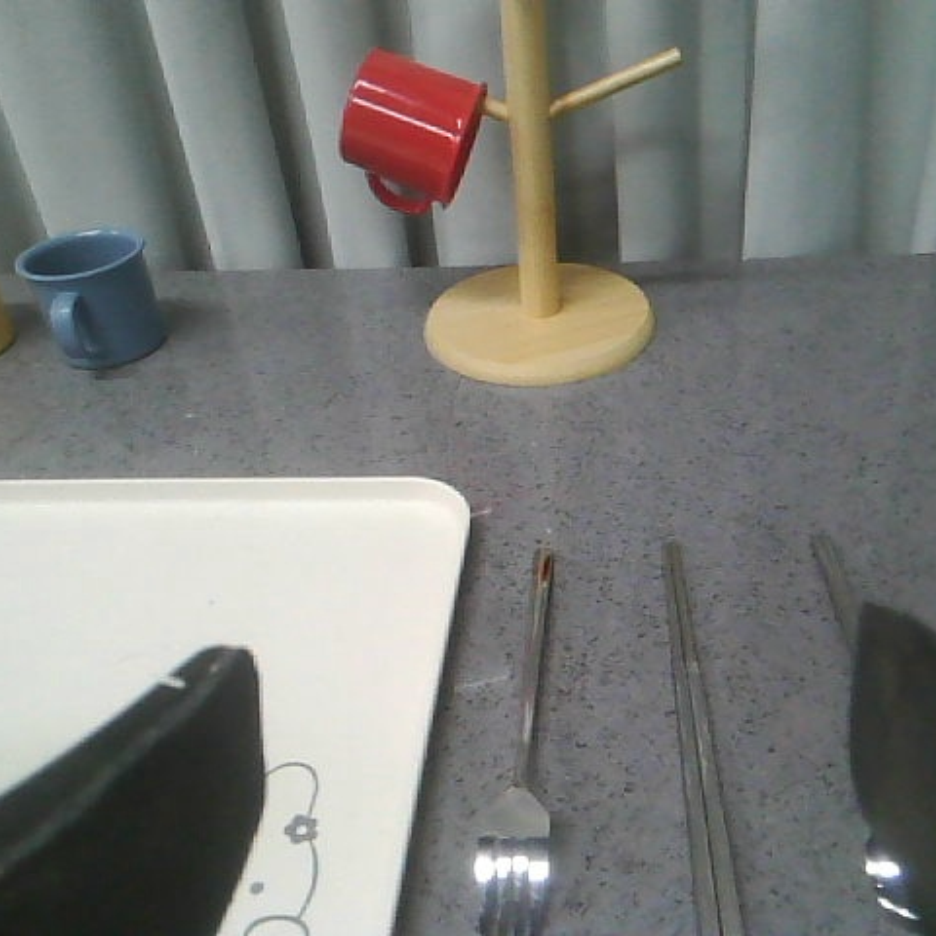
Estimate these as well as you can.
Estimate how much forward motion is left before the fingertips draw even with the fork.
~160 millimeters
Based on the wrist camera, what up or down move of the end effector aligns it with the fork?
down: 169 millimeters
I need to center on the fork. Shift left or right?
left
